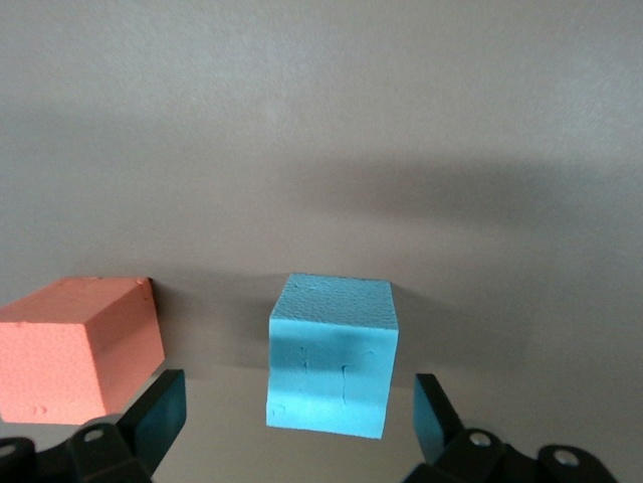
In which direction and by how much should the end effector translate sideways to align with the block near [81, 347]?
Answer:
left 107 mm
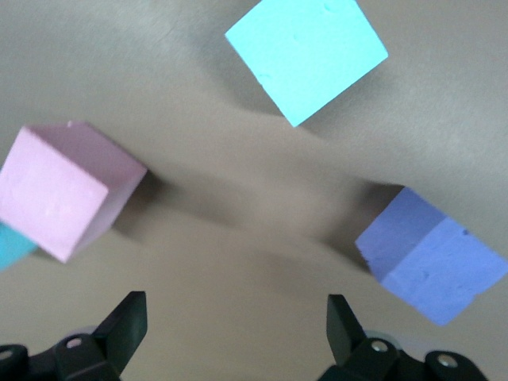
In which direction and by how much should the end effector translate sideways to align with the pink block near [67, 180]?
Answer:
left 103 mm
